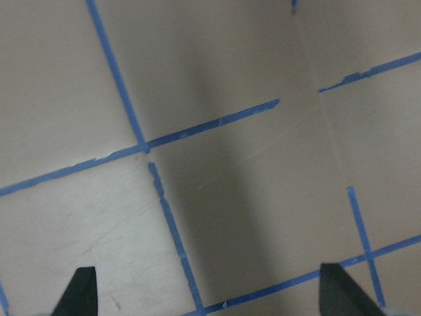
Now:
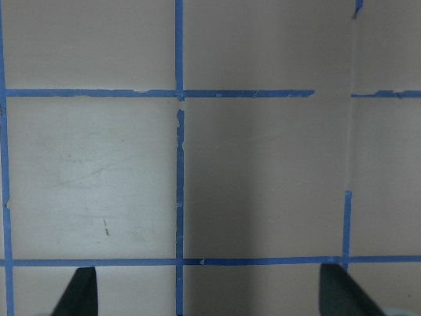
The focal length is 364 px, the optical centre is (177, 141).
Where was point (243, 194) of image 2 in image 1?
[242, 225]
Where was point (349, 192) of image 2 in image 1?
[351, 188]
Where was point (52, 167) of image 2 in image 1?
[40, 262]
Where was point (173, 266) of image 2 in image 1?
out of view
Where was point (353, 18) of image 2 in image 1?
[293, 13]
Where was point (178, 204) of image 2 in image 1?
[181, 256]
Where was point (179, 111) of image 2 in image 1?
[149, 164]
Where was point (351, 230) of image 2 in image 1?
[363, 225]
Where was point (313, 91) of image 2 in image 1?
[278, 100]
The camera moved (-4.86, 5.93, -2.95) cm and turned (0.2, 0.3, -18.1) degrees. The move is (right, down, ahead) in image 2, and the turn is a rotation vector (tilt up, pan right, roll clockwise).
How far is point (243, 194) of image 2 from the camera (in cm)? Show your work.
Same point in image 1: (242, 225)
Lens distortion: small
Corrected for the turn = (242, 225) rotated by (-0.2, -0.3, 18.1) degrees = (211, 242)
Disparity in y = 242 − 194 = 48 px
Pixels from centre = 242 − 141 = 101 px
Depth = (focal length × move down − pixels from centre × move ahead) ÷ disparity = (364 × 5.93 − 101 × (-2.95)) ÷ 48 = (2158.52 − (-297.95)) ÷ 48 = 2456.47 ÷ 48 = 51.2 cm
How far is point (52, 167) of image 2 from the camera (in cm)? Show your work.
Same point in image 1: (40, 262)
Lens distortion: small
Corrected for the turn = (40, 262) rotated by (-0.2, -0.3, 18.1) degrees = (7, 215)
Disparity in y = 215 − 167 = 48 px
Pixels from centre = 215 − 141 = 74 px
Depth = (focal length × move down − pixels from centre × move ahead) ÷ disparity = (364 × 5.93 − 74 × (-2.95)) ÷ 48 = (2158.52 − (-218.3)) ÷ 48 = 2376.82 ÷ 48 = 49.5 cm
